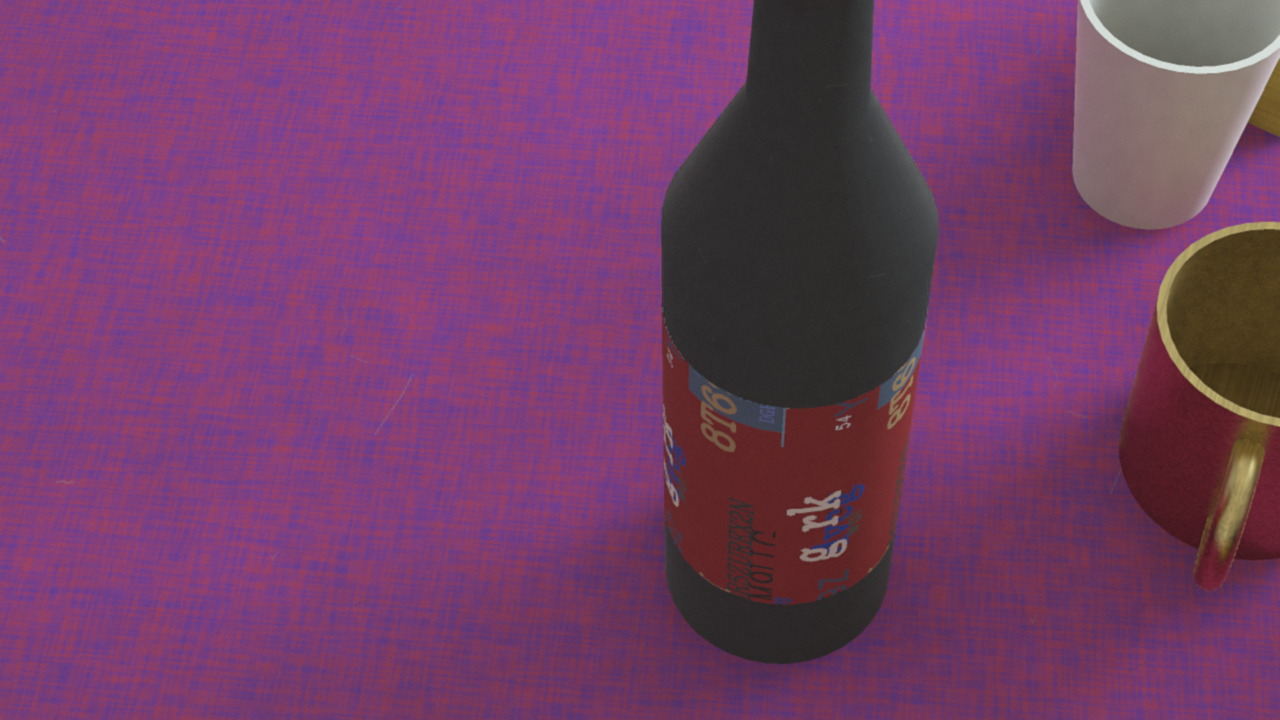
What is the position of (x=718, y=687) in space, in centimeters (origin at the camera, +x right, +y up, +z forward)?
(2.6, -10.7, 76.2)

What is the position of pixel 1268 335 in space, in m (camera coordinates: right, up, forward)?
(0.219, 0.009, 0.812)

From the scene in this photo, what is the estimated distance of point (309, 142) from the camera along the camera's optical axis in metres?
0.901

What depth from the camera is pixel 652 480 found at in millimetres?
809

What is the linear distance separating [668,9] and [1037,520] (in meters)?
0.272

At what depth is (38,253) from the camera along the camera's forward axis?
87.1 centimetres

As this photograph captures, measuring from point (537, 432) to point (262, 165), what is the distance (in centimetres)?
16.5

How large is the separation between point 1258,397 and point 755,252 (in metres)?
0.288

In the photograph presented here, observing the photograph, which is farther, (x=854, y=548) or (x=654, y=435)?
(x=654, y=435)

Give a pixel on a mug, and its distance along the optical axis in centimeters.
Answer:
(1199, 427), 74.2 centimeters

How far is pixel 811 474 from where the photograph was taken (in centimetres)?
67.3

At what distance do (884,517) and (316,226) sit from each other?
271 mm

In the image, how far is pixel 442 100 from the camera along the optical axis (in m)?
0.912

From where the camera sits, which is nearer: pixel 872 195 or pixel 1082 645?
pixel 872 195

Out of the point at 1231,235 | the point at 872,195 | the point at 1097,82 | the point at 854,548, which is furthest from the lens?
the point at 1097,82

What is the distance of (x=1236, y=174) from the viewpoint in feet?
2.902

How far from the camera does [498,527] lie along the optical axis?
2.621 ft

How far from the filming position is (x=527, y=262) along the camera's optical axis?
865mm
